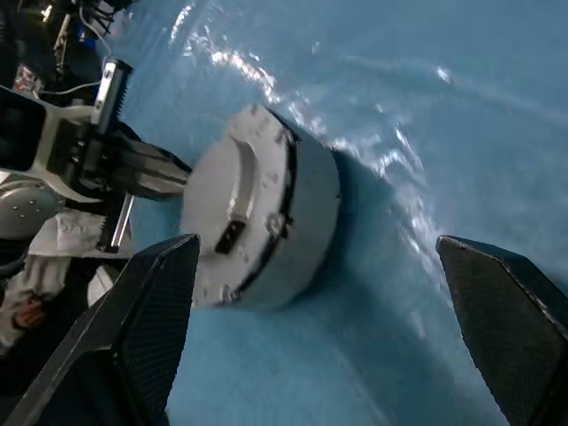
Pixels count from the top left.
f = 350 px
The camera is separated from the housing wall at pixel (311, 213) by 0.137 m.
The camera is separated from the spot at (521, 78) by 0.125 m.
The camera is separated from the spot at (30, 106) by 0.200 m.
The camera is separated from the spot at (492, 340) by 0.076 m.
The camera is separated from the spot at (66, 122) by 0.207 m.
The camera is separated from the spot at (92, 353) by 0.055 m.
